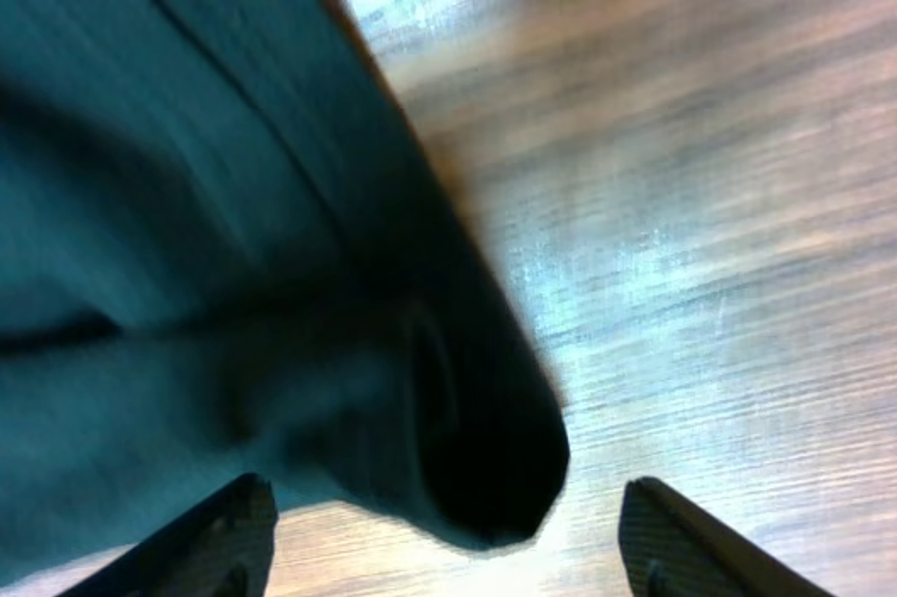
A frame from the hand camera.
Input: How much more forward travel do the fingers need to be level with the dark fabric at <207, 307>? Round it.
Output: 5 cm
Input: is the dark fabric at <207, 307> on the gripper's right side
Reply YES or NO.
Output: NO
